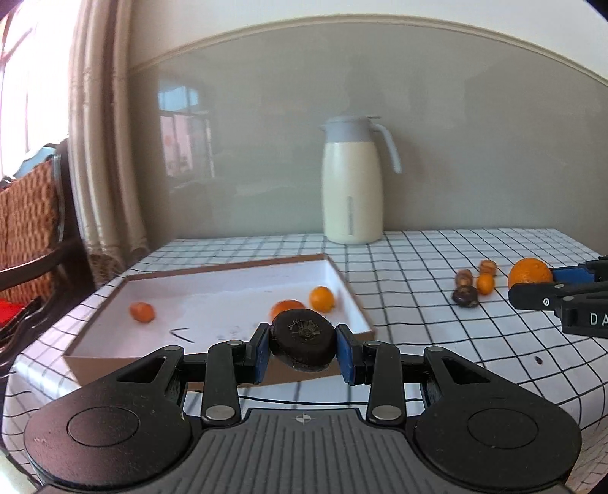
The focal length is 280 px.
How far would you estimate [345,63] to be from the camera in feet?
1.808

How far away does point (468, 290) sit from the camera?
13.20 inches

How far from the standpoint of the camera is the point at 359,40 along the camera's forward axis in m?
0.523

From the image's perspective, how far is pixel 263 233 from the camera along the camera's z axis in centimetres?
72.9

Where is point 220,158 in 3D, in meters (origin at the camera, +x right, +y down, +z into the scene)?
(-0.214, -0.266, 0.671)

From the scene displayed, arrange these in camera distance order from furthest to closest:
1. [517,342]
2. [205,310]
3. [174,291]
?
1. [174,291]
2. [205,310]
3. [517,342]

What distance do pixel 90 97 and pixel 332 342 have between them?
83.3 centimetres

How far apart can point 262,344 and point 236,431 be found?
6.4 cm

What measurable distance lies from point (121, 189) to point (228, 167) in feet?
1.009

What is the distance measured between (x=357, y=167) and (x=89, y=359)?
539mm

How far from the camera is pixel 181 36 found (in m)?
0.555

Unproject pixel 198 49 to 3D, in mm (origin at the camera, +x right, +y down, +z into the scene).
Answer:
(-283, -572, 567)

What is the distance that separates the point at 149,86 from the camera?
0.612 metres

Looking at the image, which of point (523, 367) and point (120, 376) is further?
point (523, 367)

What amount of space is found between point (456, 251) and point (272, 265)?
368 millimetres

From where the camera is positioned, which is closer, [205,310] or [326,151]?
[205,310]

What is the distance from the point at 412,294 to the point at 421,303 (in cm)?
2.6

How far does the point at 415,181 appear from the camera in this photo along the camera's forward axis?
633mm

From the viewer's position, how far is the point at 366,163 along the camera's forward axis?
54.0 cm

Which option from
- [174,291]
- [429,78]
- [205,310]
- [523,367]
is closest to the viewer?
[523,367]

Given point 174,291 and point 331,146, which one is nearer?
point 174,291

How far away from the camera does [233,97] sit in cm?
61.1

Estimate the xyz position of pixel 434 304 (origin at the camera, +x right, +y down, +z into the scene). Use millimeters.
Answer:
(177, 58, 354)
